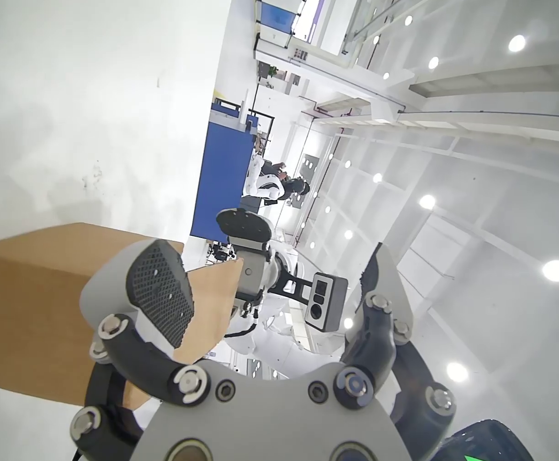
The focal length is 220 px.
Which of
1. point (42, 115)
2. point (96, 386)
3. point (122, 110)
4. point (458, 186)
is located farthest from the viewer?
point (458, 186)

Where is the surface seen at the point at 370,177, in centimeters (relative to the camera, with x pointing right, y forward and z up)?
(333.6, 817.9, 194.3)

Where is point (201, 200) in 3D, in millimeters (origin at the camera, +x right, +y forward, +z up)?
(-407, 1132, 158)

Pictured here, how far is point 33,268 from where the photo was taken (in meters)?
0.085

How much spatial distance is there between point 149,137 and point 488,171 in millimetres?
8465

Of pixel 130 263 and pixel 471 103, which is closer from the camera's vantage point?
pixel 130 263

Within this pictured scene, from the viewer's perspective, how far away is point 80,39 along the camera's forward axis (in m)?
0.114

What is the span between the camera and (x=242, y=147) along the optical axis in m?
1.023

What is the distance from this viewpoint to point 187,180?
1.472 feet

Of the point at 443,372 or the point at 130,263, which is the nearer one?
the point at 130,263

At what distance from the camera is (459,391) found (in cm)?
547.8

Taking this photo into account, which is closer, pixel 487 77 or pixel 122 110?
pixel 122 110

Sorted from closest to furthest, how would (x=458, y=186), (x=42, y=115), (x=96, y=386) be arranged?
(x=96, y=386) → (x=42, y=115) → (x=458, y=186)

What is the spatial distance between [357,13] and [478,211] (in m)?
6.607

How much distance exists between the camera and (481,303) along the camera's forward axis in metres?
5.833

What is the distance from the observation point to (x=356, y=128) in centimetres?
879.6

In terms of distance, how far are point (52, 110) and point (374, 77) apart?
844.4 centimetres

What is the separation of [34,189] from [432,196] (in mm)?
9057

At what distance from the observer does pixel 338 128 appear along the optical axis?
8.783 metres

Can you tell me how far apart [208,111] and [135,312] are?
0.511m

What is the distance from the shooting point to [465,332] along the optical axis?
5.977 meters

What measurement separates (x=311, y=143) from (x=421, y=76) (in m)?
3.953

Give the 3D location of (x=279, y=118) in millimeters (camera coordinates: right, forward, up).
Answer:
(0, 8451, 4300)
